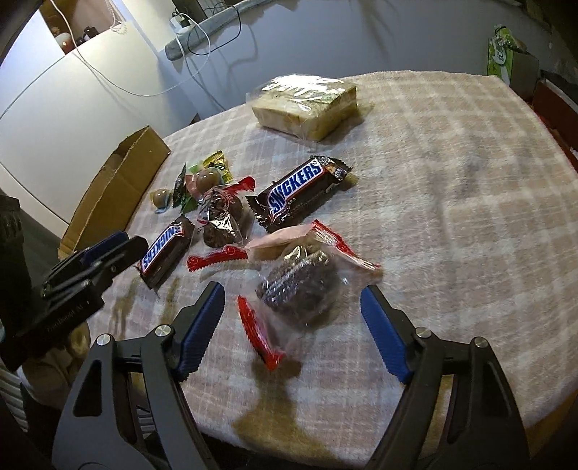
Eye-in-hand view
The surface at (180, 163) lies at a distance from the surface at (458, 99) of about 39 centimeters.
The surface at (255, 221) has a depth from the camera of 18 centimeters.
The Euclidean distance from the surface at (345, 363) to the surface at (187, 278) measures 14 centimeters.
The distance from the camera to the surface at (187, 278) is 18 centimeters.
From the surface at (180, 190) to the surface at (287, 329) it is 19 centimeters.
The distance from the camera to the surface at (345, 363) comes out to 11 centimeters.
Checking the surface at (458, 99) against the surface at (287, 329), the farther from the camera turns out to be the surface at (458, 99).
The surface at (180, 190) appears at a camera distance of 22 centimeters.
